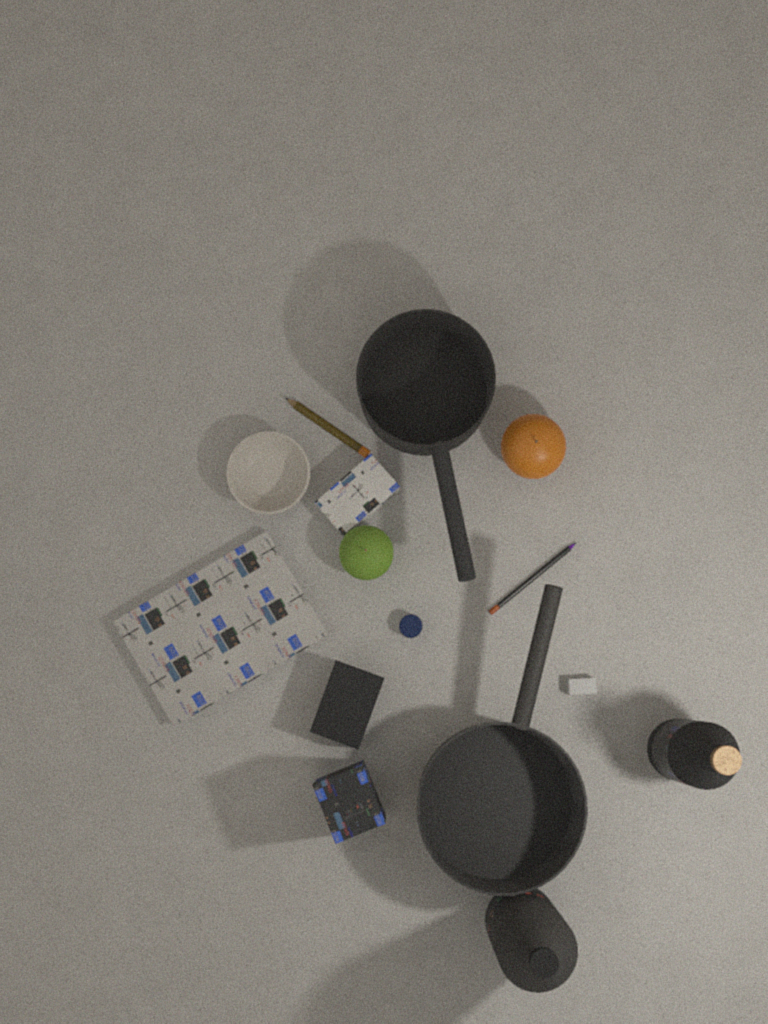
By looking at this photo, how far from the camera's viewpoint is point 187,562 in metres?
2.044

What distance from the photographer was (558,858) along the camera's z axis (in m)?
1.950

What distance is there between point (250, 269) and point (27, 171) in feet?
1.037

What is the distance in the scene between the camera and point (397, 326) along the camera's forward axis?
2.023 meters

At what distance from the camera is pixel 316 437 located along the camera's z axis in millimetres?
2060

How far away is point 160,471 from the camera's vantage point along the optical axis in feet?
6.748

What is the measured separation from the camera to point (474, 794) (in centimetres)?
200.9

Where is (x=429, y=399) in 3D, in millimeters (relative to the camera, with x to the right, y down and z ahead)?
(58, -142, 2061)

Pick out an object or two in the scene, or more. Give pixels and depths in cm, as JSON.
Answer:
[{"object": "book", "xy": [220, 628], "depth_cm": 202.1}, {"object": "pot", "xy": [429, 399], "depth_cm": 206.1}]

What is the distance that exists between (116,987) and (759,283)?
119.1 cm

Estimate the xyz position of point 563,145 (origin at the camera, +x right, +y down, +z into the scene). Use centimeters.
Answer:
(23.1, -47.2, 209.9)

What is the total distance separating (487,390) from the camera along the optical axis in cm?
205.6

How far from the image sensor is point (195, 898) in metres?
2.001

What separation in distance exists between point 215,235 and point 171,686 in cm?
57.7

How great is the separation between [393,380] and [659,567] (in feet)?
1.341
